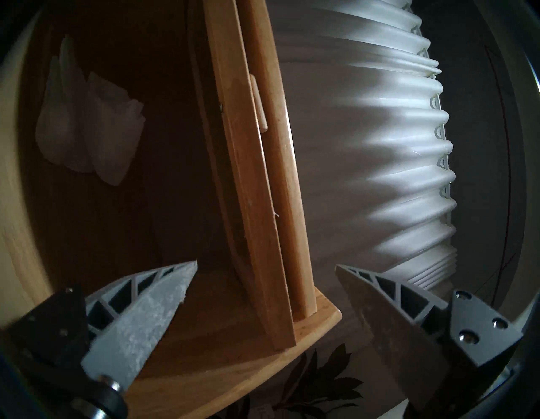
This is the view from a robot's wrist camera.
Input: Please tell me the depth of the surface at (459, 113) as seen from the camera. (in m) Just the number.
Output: 1.280
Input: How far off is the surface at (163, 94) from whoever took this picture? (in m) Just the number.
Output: 0.364
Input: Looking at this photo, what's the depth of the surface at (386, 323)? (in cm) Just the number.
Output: 6.6
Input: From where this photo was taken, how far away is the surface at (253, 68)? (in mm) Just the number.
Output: 151
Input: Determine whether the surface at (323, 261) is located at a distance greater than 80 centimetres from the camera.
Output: Yep
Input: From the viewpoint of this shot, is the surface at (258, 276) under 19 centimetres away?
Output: Yep
